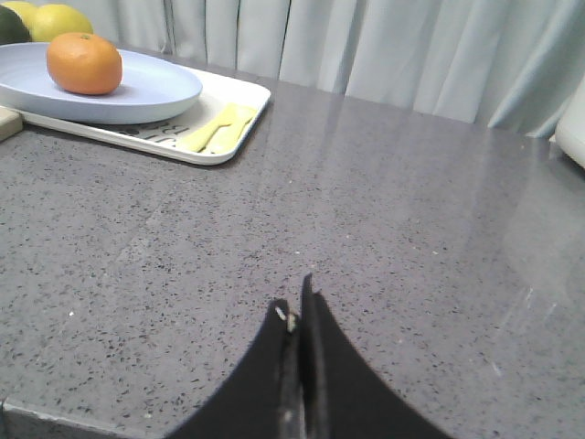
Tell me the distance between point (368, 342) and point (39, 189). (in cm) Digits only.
26.2
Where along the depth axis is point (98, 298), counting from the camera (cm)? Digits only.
25.8
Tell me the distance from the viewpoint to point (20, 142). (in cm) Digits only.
39.7
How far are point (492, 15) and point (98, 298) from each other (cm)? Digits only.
64.6
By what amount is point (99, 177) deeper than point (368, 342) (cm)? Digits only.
10.0
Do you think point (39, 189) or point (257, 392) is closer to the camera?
point (257, 392)
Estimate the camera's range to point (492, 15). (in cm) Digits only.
64.8
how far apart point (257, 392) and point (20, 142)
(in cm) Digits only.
40.8
